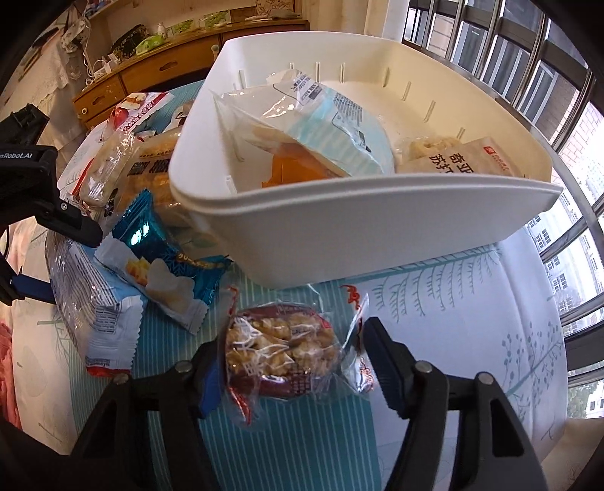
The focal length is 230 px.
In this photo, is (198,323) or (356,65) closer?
(198,323)

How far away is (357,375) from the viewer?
10.6 centimetres

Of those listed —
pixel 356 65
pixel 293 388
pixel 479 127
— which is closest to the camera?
pixel 293 388

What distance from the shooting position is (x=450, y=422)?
0.096m

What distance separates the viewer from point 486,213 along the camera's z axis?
0.082 m

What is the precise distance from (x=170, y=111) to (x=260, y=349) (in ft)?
1.174

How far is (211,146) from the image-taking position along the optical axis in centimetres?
9.7

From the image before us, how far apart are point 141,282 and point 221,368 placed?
64 millimetres

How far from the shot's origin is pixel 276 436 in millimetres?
98

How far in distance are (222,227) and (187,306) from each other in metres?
0.081

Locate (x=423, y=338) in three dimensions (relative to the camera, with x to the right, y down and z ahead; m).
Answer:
(0.074, 0.048, 0.122)

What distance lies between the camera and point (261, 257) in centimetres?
8.2

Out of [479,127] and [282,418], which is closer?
[282,418]

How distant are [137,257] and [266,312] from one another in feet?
0.252

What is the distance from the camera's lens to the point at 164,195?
125mm

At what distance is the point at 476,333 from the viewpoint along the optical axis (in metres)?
0.120

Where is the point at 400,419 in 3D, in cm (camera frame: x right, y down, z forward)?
(5.6, 9.2, 10.0)
